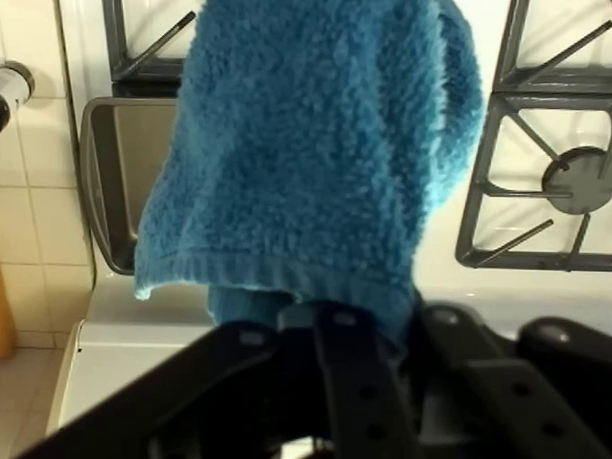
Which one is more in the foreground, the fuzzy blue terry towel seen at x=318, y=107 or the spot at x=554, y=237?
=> That would be the fuzzy blue terry towel seen at x=318, y=107.
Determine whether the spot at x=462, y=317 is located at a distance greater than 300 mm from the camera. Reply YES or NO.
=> NO.
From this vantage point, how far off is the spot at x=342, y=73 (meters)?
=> It's about 0.136 m away.
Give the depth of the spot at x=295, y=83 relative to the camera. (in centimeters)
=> It's about 13.8 cm away.
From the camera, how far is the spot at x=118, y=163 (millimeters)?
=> Its depth is about 712 mm.
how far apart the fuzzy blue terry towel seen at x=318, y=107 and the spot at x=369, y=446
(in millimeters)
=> I get 72 mm.
